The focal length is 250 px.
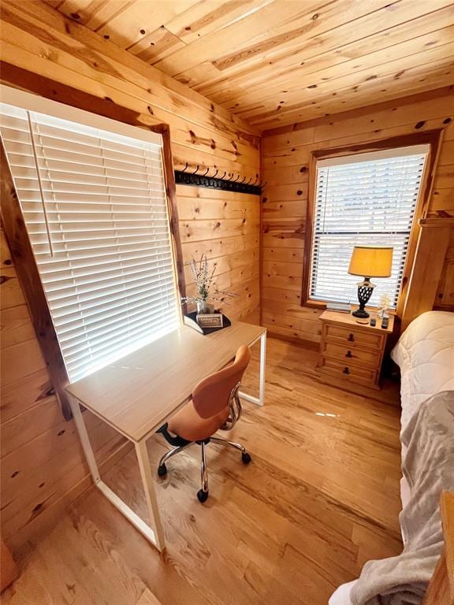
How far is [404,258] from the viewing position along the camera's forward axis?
220 centimetres

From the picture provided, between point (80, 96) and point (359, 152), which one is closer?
point (80, 96)

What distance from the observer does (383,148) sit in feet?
6.76

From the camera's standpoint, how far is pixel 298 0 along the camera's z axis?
3.43 feet

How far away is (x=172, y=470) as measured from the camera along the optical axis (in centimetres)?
154

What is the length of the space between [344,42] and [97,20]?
1224mm

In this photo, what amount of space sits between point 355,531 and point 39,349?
1781 millimetres

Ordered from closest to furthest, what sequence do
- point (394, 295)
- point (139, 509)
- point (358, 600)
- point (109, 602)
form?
1. point (358, 600)
2. point (109, 602)
3. point (139, 509)
4. point (394, 295)

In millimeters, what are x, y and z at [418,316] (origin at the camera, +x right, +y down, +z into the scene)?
(1554, 112, 1989)

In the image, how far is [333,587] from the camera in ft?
3.40

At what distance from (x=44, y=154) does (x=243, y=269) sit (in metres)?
1.88

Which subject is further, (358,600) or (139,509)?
(139,509)

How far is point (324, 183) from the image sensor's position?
2404 millimetres

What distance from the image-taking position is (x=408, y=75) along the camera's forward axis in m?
1.63

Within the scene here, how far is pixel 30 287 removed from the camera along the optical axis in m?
1.09

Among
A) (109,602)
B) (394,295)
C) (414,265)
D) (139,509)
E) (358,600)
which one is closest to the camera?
(358,600)

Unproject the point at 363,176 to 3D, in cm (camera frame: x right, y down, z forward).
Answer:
(123, -114, 221)

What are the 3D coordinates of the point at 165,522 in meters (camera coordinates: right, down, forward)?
(-0.32, 1.15, 1.28)

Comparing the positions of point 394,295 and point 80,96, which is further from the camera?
point 394,295

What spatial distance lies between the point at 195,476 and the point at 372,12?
2558 mm

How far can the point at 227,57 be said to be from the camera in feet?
4.57

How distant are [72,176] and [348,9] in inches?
57.7

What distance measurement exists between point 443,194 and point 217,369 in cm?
222
